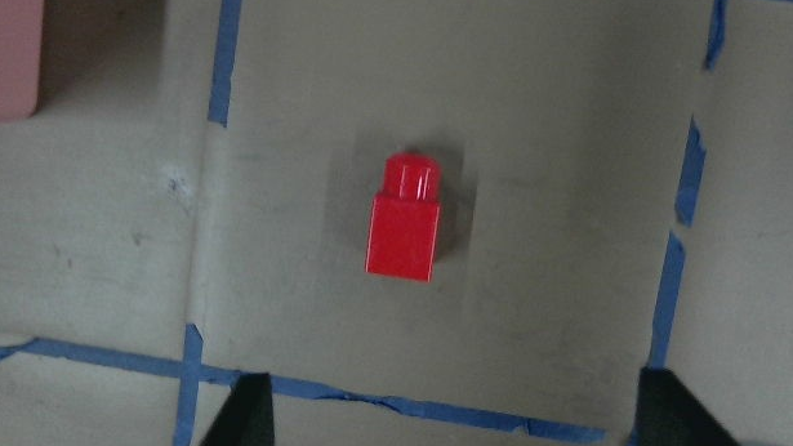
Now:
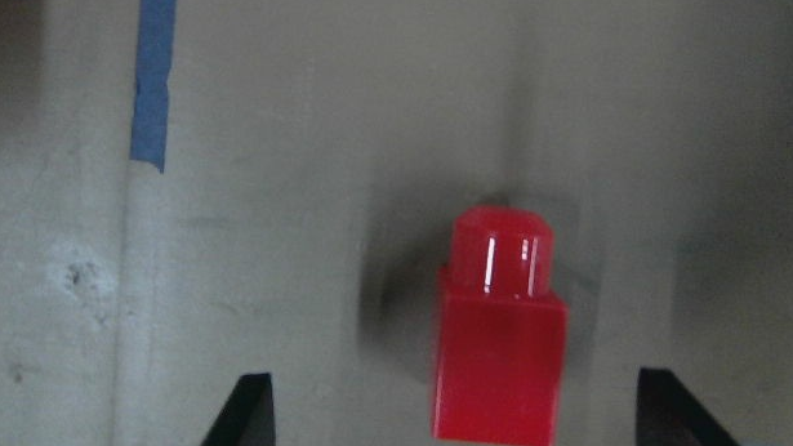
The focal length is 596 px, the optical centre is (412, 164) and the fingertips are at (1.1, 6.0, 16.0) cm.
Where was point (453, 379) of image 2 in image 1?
[377, 241]
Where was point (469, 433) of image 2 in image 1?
[386, 270]
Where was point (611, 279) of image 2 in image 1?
[481, 200]
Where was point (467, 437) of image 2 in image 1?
[384, 272]
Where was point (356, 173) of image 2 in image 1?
[335, 133]
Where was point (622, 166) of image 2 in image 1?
[489, 135]
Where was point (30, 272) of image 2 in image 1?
[148, 182]
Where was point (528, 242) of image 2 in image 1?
[423, 172]
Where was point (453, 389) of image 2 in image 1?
[377, 246]
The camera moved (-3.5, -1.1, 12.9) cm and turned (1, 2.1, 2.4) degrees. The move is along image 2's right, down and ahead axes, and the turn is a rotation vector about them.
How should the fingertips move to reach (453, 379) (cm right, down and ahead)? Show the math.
In image 1: (377, 241)
Lens distortion: small
Without the rotation = (377, 241) rotated by (-1, -2.1, -2.4) degrees = (358, 254)
Shift in y = 254 - 379 = -125 px
Pixels from centre = 254 - 164 = 90 px
Depth = (focal length × move down - pixels from centre × move ahead) / shift = (596 × (-1.1) - 90 × 12.9) / (-125) = (-655.6 - 1161) / (-125) = -1816.6 / (-125) = 14.5 cm
Right of the camera = (x - centre x) × depth / focal length = (453 - 412) × 14.5 / 596 = 1.0 cm
Down from the camera = (y - centre y) × depth / focal length = (379 - 164) × 14.5 / 596 = 5.2 cm
Offset = (right, down, depth) - fingertips = (1.0, 5.2, 14.5) - (1.1, 6.0, 16.0) = (-0.1, -0.8, -1.5) cm
If I closed now, would that point be between the fingertips? yes
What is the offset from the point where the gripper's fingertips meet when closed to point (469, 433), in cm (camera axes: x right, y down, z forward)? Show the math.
In image 1: (386, 270)
Lens distortion: small
Without the rotation = (386, 270) rotated by (-1, -2.1, -2.4) degrees = (369, 282)
Shift in y = 282 - 433 = -151 px
Pixels from centre = 282 - 164 = 118 px
Depth = (focal length × move down - pixels from centre × move ahead) / shift = (596 × (-1.1) - 118 × 12.9) / (-151) = (-655.6 - 1522.2) / (-151) = -2177.8 / (-151) = 14.4 cm
Right of the camera = (x - centre x) × depth / focal length = (469 - 412) × 14.4 / 596 = 1.4 cm
Down from the camera = (y - centre y) × depth / focal length = (433 - 164) × 14.4 / 596 = 6.5 cm
Offset = (right, down, depth) - fingertips = (1.4, 6.5, 14.4) - (1.1, 6.0, 16.0) = (0.3, 0.5, -1.6) cm
If I closed now, would that point be between the fingertips? yes
